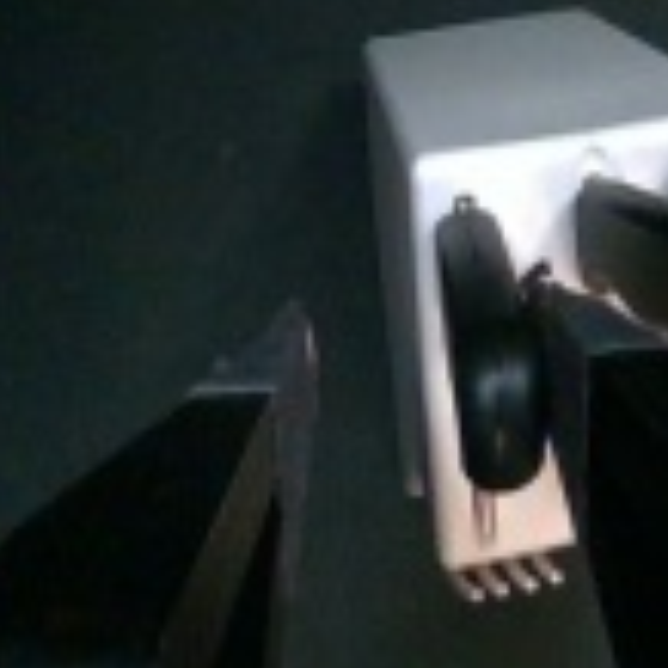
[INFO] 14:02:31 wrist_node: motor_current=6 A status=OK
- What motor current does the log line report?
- The log line reports a motor current of 6 A.
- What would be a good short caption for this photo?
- A gripper's two dark fingers reach toward a pale box with black parts on its front.
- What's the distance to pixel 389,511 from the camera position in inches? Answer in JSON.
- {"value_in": 12.5}
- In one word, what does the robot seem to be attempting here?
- Grasping
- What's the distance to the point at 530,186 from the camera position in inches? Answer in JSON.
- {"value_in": 7.3}
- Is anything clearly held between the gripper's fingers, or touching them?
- Nothing is clearly gripped, though the right finger overlaps the pale box in view, so it may be touching it.
